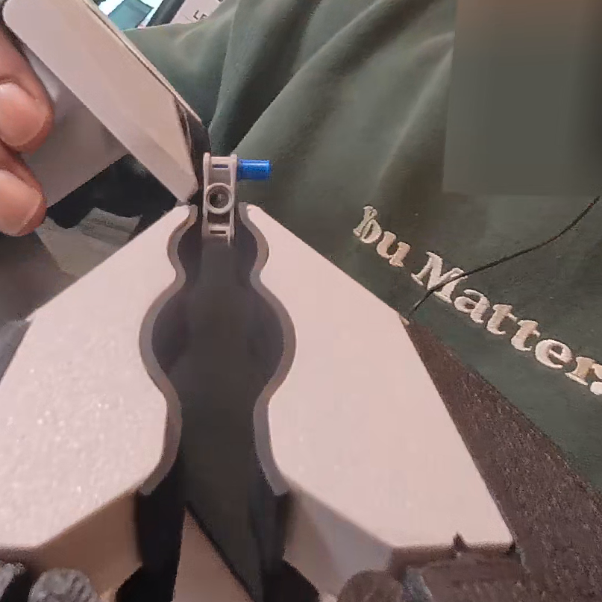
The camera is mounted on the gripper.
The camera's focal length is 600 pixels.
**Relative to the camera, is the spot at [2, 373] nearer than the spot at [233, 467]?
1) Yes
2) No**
1)

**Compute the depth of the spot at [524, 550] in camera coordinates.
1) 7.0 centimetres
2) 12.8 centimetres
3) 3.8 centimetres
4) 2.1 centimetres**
1)

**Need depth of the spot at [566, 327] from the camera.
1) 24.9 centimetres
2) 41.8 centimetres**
1)

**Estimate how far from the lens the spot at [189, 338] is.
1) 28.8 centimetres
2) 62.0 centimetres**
1)

